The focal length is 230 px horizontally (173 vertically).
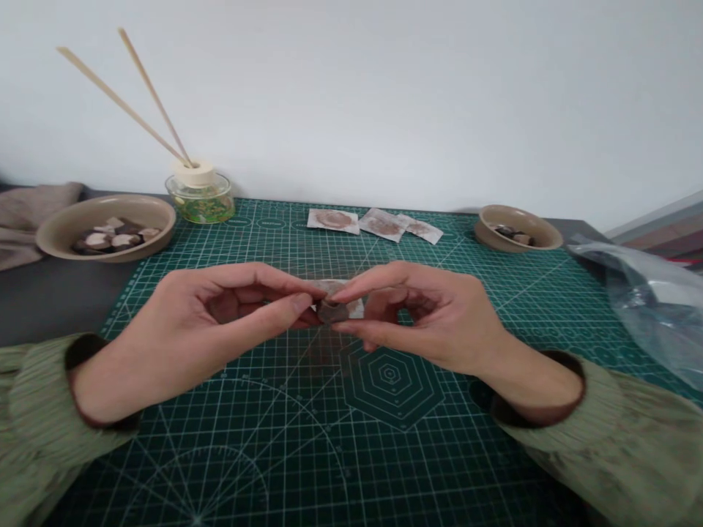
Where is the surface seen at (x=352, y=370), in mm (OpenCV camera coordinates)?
(0, 124, 201)

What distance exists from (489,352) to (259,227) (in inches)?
10.95

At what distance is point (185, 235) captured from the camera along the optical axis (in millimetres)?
242

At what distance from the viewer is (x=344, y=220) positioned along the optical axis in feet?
1.088

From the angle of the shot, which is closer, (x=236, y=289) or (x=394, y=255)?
(x=236, y=289)

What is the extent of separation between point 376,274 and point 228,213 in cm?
23.1

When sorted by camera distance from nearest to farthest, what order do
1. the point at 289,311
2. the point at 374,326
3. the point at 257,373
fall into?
the point at 289,311
the point at 374,326
the point at 257,373

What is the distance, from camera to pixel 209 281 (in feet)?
0.403

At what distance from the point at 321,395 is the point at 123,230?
290 millimetres

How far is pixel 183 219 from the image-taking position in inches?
10.02

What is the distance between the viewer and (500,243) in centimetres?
35.5

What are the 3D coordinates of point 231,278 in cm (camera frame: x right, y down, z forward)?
(-7.3, 1.3, 12.9)

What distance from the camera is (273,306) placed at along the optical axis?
12.0 cm

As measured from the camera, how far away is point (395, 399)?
19.5cm

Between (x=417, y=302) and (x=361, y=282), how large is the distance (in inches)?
3.07

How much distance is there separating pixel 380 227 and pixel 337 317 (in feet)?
0.760

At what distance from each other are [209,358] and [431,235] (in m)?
0.339

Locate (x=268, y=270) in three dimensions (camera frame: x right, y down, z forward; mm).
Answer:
(-54, 6, 141)

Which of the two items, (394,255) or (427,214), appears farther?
(427,214)

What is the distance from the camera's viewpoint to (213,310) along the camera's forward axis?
147mm

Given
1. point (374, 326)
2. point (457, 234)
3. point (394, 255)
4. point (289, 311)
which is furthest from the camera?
point (457, 234)

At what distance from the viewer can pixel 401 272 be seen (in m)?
0.149

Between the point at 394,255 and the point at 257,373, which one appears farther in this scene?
the point at 394,255
